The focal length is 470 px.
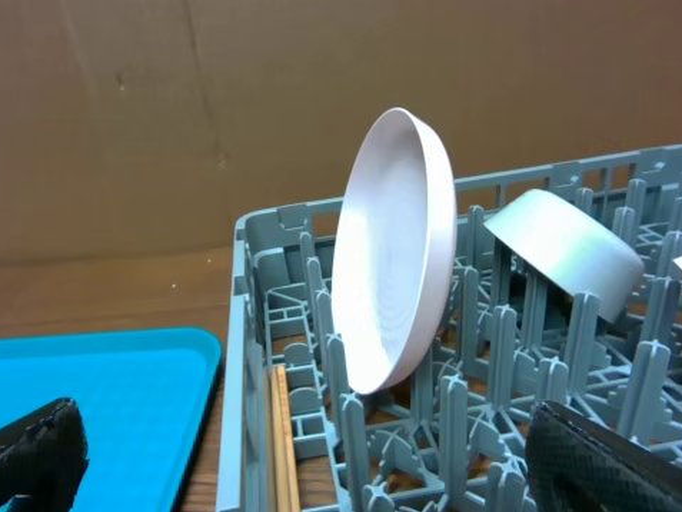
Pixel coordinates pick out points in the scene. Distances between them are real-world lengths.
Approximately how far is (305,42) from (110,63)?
23.3cm

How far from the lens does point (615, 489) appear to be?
0.238 ft

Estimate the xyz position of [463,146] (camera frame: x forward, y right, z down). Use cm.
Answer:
(57.7, 14.8, -13.3)

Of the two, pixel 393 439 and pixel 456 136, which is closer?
pixel 393 439

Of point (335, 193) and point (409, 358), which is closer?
point (409, 358)

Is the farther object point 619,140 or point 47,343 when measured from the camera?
point 619,140

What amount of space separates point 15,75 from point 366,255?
50.0cm

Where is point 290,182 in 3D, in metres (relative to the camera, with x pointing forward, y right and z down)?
(0.596, -0.066, -0.095)

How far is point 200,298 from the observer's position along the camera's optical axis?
20.33 inches

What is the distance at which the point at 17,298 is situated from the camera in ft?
1.836

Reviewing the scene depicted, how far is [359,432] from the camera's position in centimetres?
23.0

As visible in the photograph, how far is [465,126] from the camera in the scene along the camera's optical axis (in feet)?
1.858

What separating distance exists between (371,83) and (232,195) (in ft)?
0.732

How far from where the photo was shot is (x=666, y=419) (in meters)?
0.297

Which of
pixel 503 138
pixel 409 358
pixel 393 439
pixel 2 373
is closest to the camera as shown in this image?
pixel 409 358

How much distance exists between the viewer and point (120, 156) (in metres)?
0.579

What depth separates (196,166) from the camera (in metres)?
0.586

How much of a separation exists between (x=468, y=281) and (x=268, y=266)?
0.211 meters

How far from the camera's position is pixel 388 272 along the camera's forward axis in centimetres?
33.7

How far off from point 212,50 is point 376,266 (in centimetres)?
34.6

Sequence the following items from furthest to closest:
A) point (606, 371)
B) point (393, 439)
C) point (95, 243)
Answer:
point (95, 243), point (606, 371), point (393, 439)

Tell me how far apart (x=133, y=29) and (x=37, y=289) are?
35.0 centimetres

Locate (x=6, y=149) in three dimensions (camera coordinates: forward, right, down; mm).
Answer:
(573, -442, -141)
